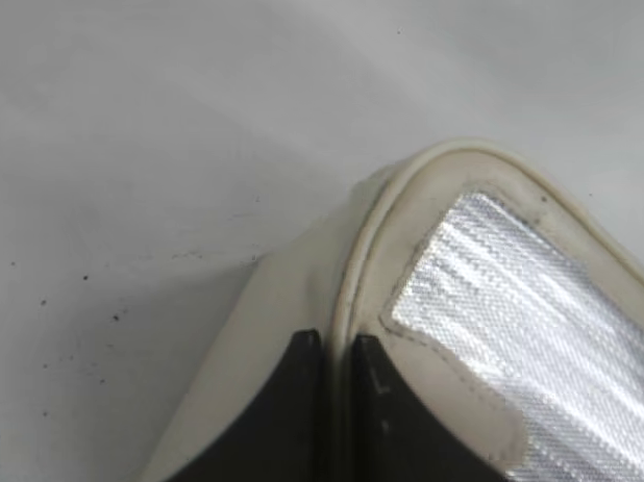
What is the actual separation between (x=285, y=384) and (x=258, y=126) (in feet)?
0.473

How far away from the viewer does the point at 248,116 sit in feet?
0.698

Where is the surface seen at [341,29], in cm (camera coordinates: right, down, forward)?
(0.8, -9.3, 22.4)

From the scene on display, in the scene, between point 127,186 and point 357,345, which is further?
point 127,186

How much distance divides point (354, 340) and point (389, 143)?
13.7 centimetres

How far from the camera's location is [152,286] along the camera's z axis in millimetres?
201

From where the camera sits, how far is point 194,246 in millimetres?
206

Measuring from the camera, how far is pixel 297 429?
0.256ft

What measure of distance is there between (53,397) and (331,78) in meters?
0.166

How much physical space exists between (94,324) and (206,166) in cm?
7.4

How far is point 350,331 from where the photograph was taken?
11.4 centimetres

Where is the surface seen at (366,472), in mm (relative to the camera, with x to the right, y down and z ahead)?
(7, 36, 81)

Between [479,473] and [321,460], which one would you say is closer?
[479,473]

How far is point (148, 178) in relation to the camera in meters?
0.201

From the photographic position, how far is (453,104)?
237 mm

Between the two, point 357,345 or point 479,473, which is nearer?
point 479,473

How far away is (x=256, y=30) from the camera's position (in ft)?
0.701

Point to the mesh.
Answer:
(509, 296)
